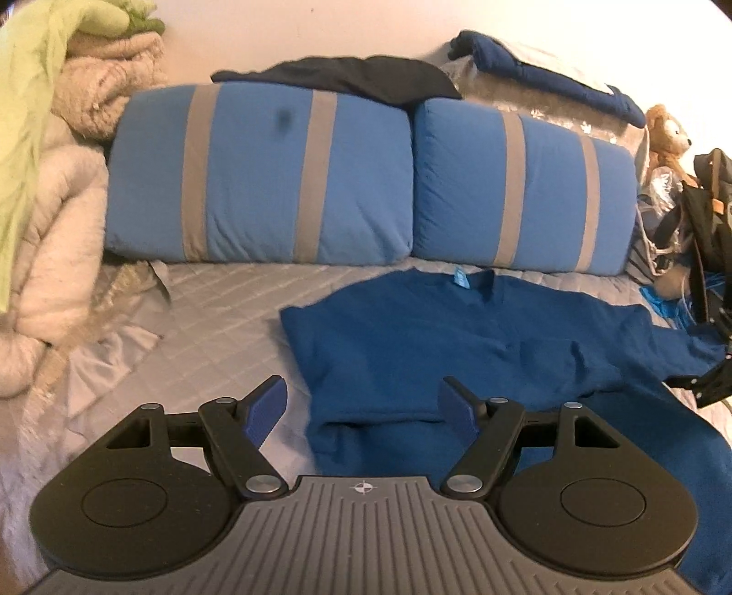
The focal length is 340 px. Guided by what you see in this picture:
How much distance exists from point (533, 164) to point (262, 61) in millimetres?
709

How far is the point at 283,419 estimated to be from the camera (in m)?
0.333

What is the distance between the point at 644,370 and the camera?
1.181ft

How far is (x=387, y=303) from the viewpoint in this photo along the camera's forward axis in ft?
1.605

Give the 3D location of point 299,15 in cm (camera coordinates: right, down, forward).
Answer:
(-16.2, -74.8, 63.0)

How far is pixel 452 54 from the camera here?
0.675 metres

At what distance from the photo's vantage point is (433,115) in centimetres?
55.3

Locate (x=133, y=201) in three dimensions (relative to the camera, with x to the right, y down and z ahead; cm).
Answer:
(-38.4, -17.5, 45.8)

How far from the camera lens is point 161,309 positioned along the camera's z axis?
453 mm

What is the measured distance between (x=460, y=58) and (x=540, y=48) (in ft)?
1.026

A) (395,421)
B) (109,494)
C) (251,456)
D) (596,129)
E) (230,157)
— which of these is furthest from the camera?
(596,129)

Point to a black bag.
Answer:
[709, 215]

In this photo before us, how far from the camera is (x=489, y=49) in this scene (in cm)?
51.9

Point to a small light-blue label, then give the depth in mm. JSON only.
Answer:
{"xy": [460, 278], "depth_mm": 571}

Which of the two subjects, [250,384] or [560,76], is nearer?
[250,384]

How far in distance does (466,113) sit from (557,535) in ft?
2.212

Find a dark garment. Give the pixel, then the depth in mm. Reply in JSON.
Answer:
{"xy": [348, 78], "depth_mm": 524}

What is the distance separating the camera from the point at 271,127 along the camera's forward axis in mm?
496

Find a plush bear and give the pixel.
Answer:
(668, 137)

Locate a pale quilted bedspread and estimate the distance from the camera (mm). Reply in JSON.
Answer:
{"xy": [220, 311], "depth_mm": 479}

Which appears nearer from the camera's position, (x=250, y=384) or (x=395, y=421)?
(x=395, y=421)

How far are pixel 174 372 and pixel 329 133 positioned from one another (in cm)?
44.1

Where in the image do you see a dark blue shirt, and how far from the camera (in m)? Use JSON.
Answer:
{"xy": [458, 339], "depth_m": 0.445}
